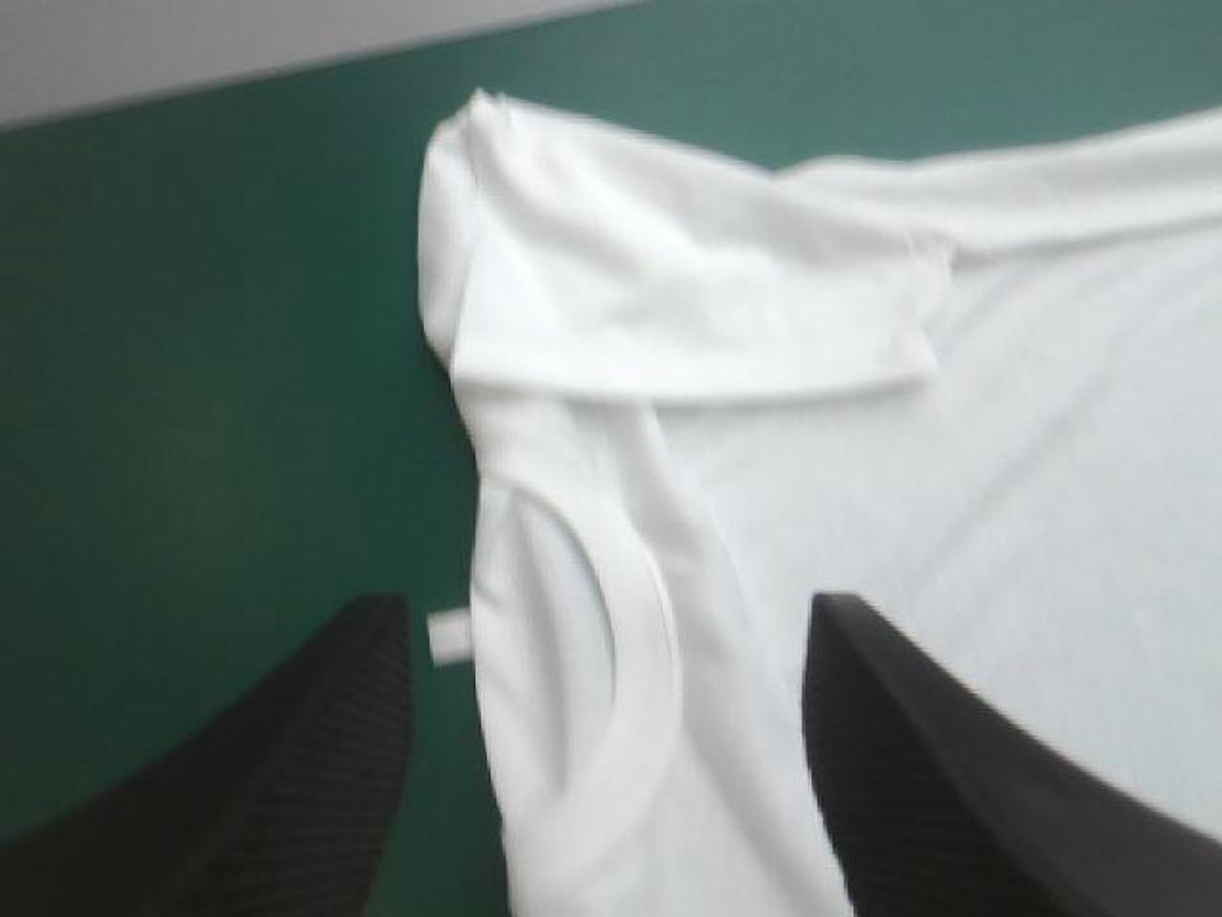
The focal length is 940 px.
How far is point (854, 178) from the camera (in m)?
0.392
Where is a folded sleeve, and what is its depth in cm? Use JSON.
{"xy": [669, 268], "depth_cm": 37.4}
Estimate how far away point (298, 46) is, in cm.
48.7
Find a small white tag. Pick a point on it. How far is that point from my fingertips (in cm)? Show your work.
Where the fingertips would meet: at (615, 659), depth ~ 12.0 cm
Small white tag: at (449, 637), depth ~ 34.0 cm
Ahead = object depth - fingertip depth = 34.0 - 12.0 = 22.0 cm
Right of the fingertips ~ -5.7 cm
Down from the fingertips ~ 5.0 cm
Total distance = sqrt(ahead**2 + right**2 + down**2) = sqrt(22.0**2 + (-5.7)**2 + 5.0**2) = 23.3 cm
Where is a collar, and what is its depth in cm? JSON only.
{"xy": [621, 709], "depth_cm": 32.3}
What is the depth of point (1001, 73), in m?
0.434
